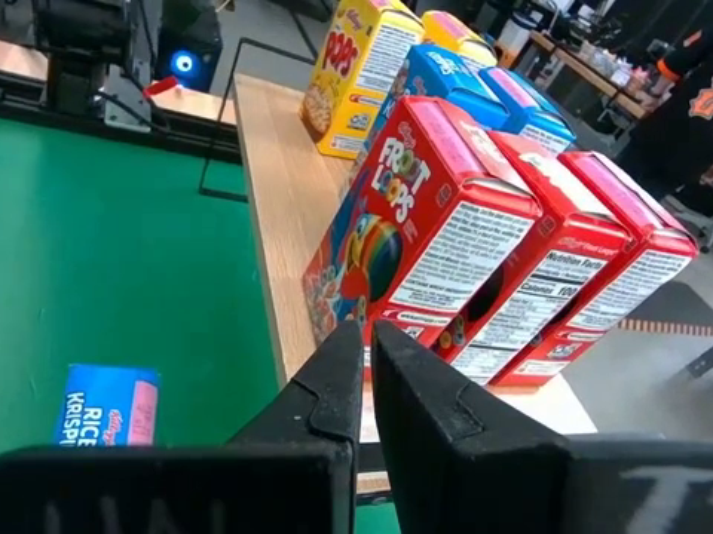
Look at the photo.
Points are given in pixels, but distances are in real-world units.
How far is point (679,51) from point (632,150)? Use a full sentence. Taking depth into account, point (679,51) and point (632,150) are 521 mm apart.
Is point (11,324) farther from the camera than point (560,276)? Yes.
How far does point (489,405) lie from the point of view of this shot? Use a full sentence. Seen from the camera, point (489,405) lies at a depth of 69 mm.
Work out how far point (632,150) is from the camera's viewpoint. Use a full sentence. In this image, the depth of point (632,150) is roughly 2787 mm.
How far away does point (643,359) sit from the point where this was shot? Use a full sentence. The depth of point (643,359) is 2325 mm.
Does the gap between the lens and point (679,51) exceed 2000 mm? Yes.
